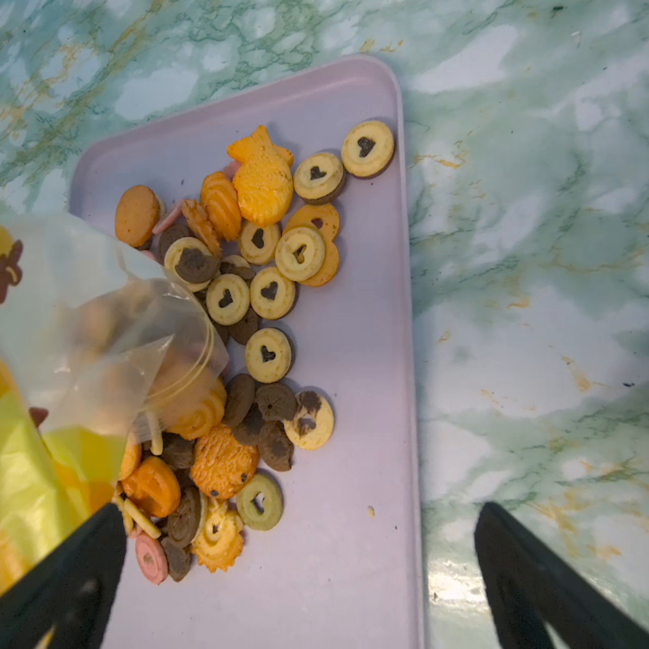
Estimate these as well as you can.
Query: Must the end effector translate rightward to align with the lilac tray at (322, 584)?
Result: yes
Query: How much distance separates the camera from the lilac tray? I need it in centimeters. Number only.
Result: 19.7
